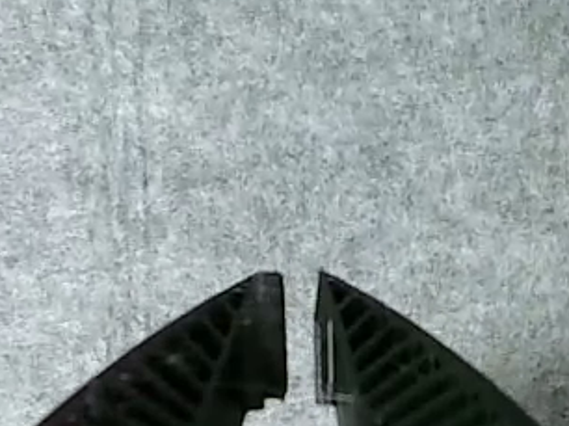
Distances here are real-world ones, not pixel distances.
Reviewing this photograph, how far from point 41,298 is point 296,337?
8.1 centimetres

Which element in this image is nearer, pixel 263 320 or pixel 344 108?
pixel 263 320

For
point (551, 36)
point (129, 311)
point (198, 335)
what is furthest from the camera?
point (129, 311)

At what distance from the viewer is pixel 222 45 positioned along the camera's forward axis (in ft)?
0.790

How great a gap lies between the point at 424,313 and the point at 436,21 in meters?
0.088

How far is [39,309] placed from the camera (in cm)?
27.1

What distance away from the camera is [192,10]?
23.9cm

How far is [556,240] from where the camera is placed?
24.9 cm

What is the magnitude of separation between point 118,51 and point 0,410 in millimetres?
125

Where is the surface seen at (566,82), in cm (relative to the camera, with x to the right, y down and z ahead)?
(8.0, -3.7, 23.5)

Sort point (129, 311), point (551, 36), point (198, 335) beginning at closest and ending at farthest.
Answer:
point (198, 335), point (551, 36), point (129, 311)

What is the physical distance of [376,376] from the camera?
0.108 metres

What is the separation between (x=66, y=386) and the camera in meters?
0.279

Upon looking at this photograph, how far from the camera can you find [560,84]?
23.5 cm

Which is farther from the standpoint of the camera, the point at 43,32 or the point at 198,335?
the point at 43,32

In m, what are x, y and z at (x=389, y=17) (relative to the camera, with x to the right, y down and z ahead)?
(0.030, -0.055, 0.234)

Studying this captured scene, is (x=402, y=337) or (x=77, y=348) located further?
(x=77, y=348)

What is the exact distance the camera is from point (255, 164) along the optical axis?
0.250m

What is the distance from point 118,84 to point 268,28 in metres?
0.047

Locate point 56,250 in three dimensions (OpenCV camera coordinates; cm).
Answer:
(-7.0, 1.1, 26.5)

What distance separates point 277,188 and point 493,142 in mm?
65

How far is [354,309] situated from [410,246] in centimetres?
13.1

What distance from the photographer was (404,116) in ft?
0.794
